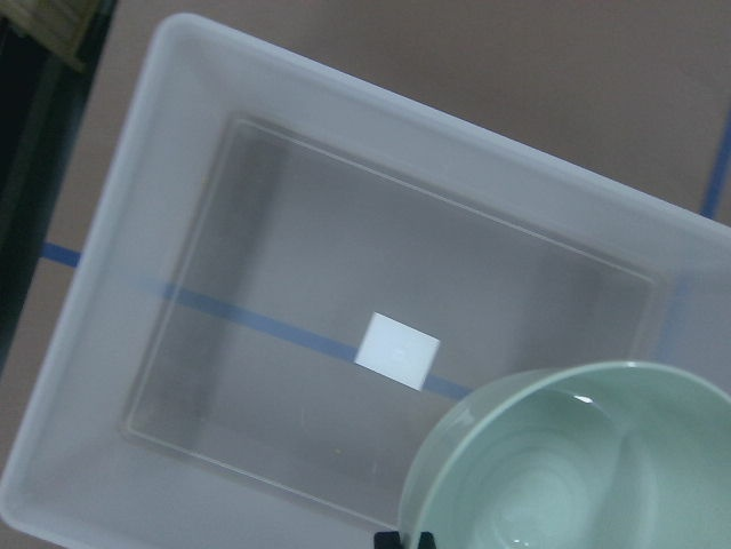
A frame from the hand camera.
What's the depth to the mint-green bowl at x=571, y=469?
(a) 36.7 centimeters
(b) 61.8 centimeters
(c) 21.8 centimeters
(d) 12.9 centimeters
(c)
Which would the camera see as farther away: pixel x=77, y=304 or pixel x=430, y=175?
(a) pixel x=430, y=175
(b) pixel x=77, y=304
(a)
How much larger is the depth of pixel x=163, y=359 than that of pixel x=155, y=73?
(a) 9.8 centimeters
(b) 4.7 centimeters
(a)
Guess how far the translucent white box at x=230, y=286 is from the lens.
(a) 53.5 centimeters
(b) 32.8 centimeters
(b)
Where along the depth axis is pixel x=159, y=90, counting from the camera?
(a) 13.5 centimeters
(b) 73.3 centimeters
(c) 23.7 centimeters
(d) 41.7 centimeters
(c)
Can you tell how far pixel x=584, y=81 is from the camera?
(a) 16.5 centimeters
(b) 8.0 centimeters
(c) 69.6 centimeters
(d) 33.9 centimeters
(d)
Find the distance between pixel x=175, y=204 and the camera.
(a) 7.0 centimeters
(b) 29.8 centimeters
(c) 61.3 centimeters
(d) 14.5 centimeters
(b)
